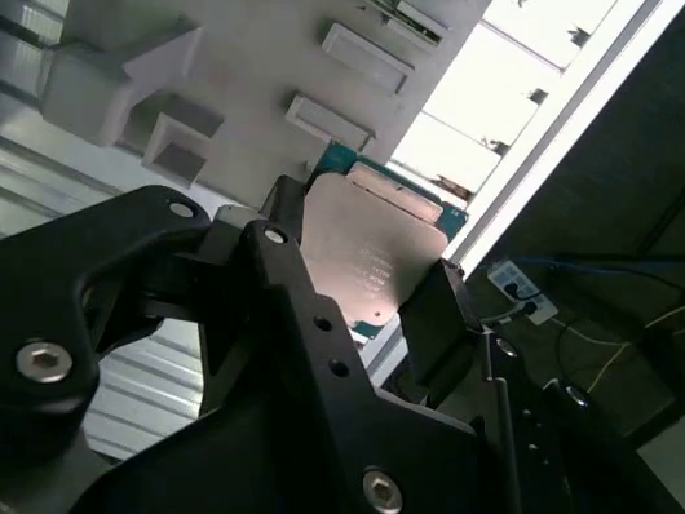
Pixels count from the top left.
Can the camera see the cpu right now? -> yes
Find the distance between the surface at (155, 20) and the camera. -> 31 cm
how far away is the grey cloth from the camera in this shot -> not in frame
If I drew a straight line from the surface at (626, 341) to the surface at (309, 390), how long would it be? -> 159 cm
